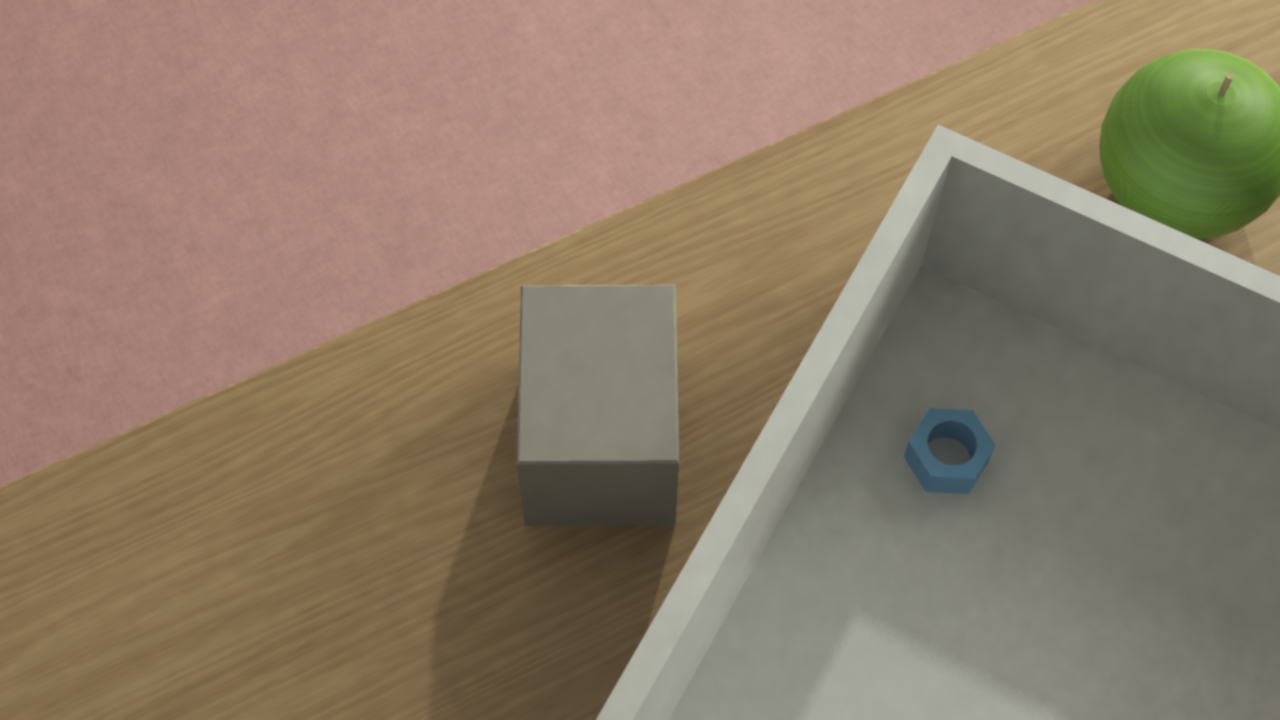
the nut at pixel column 959, row 431 depth (cm):
64.4
farther of the surface at column 520, row 241 and the box at pixel column 598, row 405:
surface at column 520, row 241
farther from camera (the surface at column 444, row 281 vs the surface at column 1159, row 376):
surface at column 444, row 281
the box at pixel column 598, row 405 / the nut at pixel column 959, row 431 distance (cm):
13.1
the surface at column 1072, row 287 depth (from camera) (cm):
64.5
the surface at column 19, row 100 compared to the surface at column 978, row 312, nearer:
surface at column 978, row 312
the surface at column 19, row 100 / the surface at column 520, row 241 distance (cm):
52.6
the surface at column 929, row 298 depth (from camera) (cm):
67.6
